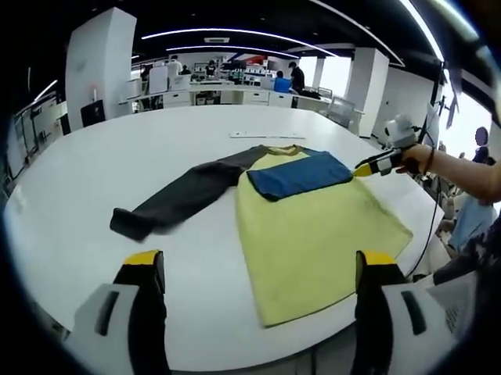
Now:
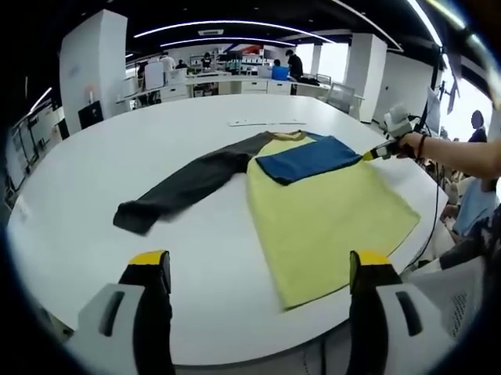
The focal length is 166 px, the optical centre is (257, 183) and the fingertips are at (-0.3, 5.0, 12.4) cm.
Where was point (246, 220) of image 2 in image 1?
[235, 235]
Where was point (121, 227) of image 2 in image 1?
[117, 232]
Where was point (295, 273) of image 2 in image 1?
[278, 291]
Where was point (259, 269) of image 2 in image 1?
[244, 286]
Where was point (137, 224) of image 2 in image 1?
[133, 231]
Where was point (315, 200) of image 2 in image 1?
[304, 217]
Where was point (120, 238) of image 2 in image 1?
[116, 242]
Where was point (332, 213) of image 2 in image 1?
[321, 231]
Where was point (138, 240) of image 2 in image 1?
[133, 247]
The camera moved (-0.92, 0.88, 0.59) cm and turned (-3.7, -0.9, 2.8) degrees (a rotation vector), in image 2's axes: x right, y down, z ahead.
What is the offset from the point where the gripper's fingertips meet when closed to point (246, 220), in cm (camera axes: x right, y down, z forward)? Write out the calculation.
In image 1: (235, 235)
Lens distortion: small
With the camera's turn undone = (235, 235) rotated by (3.7, 0.9, -2.8) degrees = (240, 224)
Parallax in x = 240 - 246 = -6 px, too small to triangulate
Estimated depth ≈ 24.4 cm
Right of the camera ≈ -1.8 cm
Down from the camera ≈ 5.6 cm
Offset = (right, down, depth) - fingertips = (-1.8, 5.6, 24.4) - (-0.3, 5.0, 12.4) = (-1.5, 0.6, 12.0) cm
Is that point where the fingertips would close? no
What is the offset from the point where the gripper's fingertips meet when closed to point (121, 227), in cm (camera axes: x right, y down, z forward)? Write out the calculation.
In image 1: (117, 232)
Lens distortion: too large to triangulate
Estimated depth ≈ 20.0 cm
Right of the camera ≈ -23.0 cm
Down from the camera ≈ 7.5 cm
Offset = (right, down, depth) - fingertips = (-23.0, 7.5, 20.0) - (-0.3, 5.0, 12.4) = (-22.7, 2.5, 7.6) cm
Is that point where the fingertips would close? no
